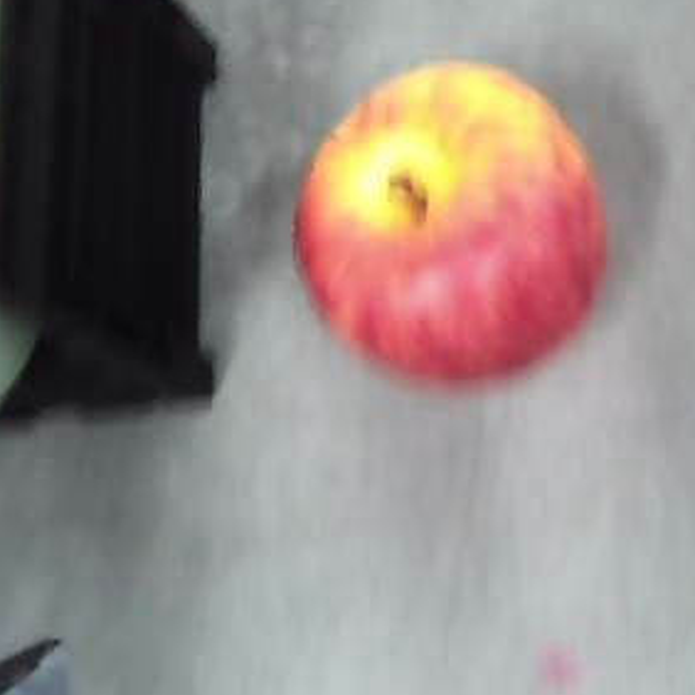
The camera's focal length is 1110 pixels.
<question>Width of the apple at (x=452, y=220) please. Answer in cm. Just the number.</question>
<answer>7.2</answer>
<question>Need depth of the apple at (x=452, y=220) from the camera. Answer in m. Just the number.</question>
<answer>0.250</answer>
